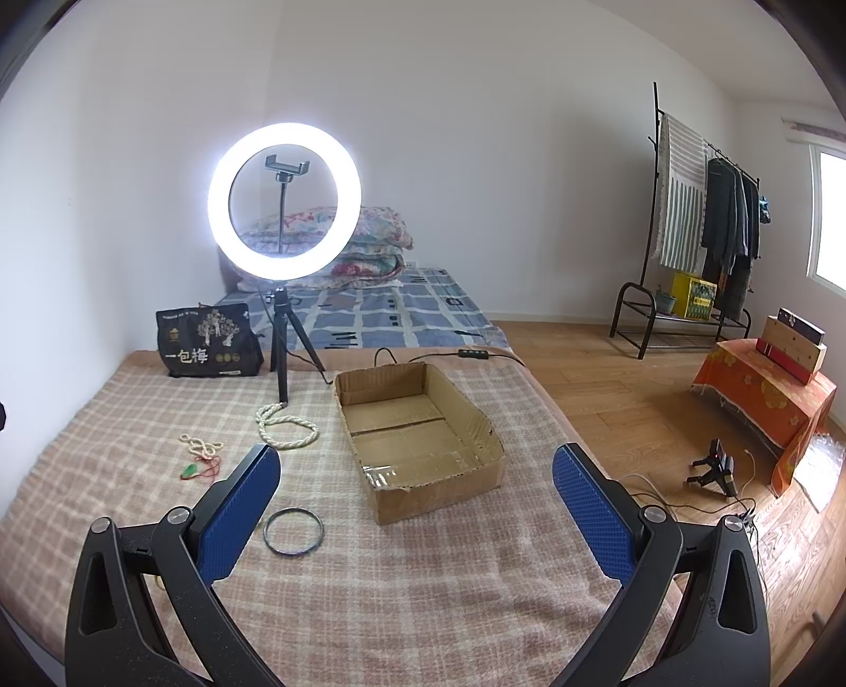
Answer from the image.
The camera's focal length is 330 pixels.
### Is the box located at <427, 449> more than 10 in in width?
no

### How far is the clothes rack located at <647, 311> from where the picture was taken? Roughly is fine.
60 in

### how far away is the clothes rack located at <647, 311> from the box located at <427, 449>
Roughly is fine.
69 in

